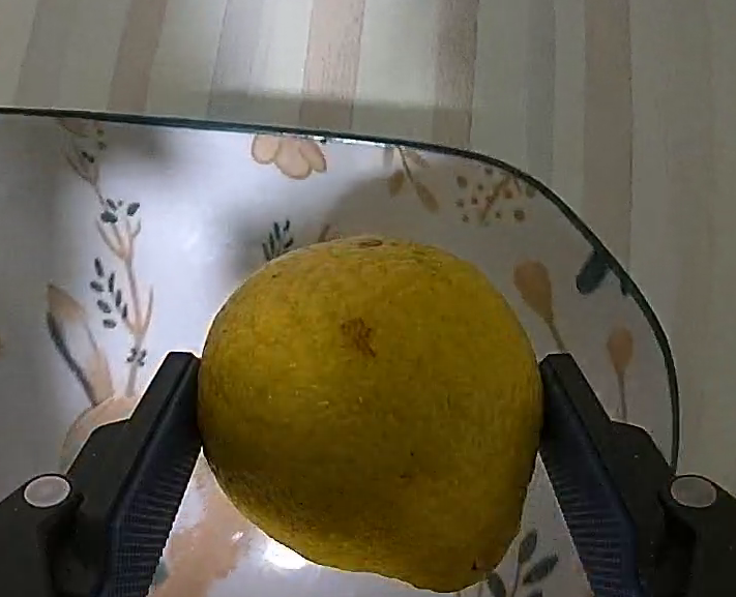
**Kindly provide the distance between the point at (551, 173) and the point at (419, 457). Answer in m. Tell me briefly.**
The distance is about 0.110 m.

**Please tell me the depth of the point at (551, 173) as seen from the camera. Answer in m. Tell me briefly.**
The camera is 0.170 m from the point at (551, 173).

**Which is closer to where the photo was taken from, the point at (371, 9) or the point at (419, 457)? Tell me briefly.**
The point at (419, 457) is nearer.

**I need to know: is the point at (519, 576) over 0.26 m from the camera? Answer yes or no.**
No

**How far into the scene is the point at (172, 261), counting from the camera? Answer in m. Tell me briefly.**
It's 0.172 m away.

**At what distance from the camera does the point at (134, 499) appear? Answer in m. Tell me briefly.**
It's about 0.077 m away.

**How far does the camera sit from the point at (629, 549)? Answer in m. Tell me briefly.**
0.069 m or so.

